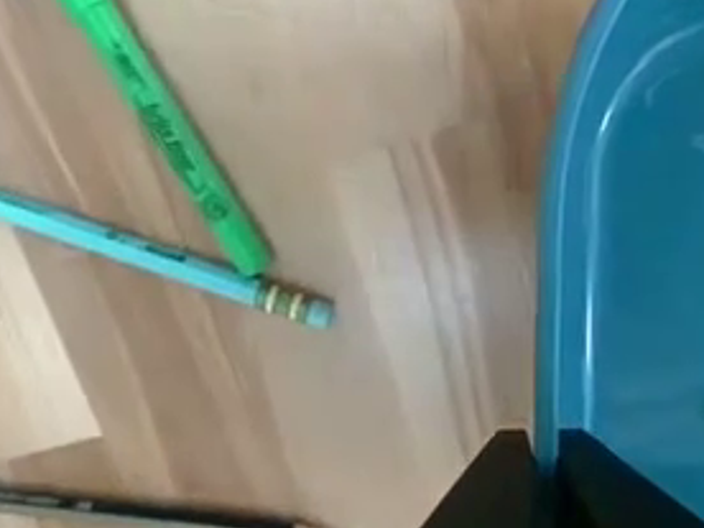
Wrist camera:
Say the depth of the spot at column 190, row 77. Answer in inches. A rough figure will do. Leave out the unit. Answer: 9
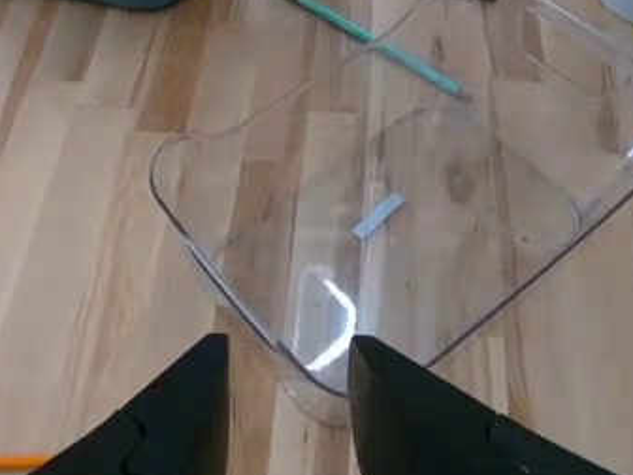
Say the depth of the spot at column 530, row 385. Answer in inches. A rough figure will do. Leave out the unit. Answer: 15
